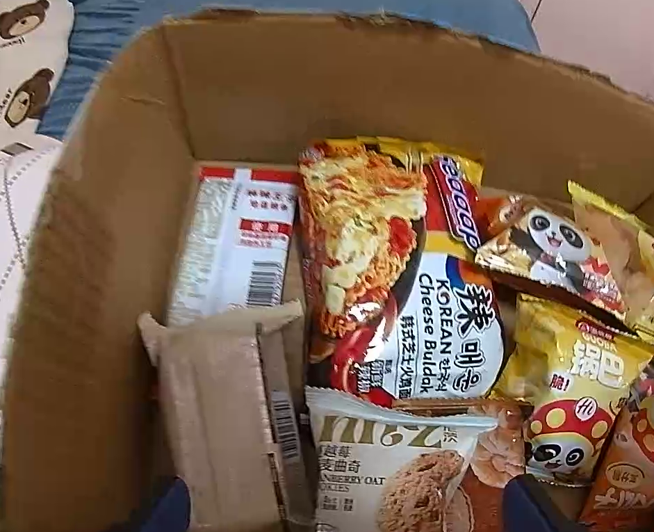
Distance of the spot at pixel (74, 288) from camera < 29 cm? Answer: Yes
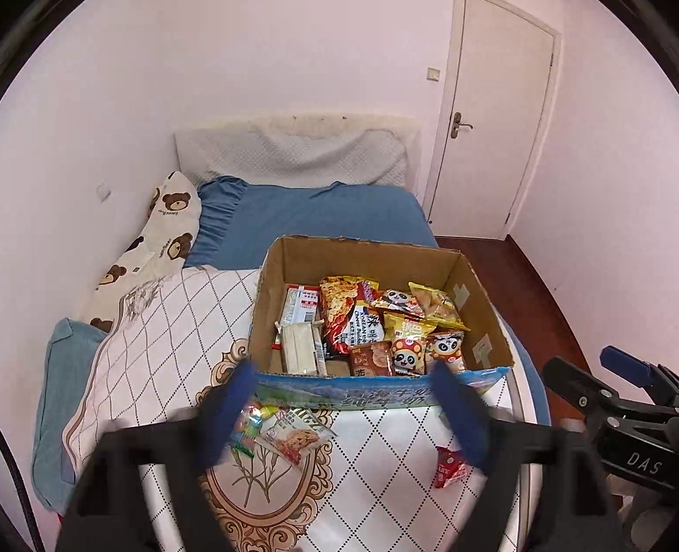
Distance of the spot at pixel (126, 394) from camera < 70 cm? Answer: Yes
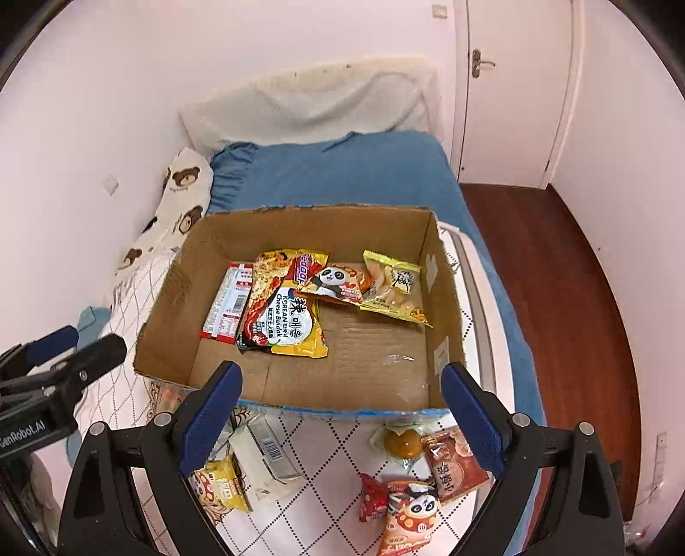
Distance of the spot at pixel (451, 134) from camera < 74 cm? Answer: No
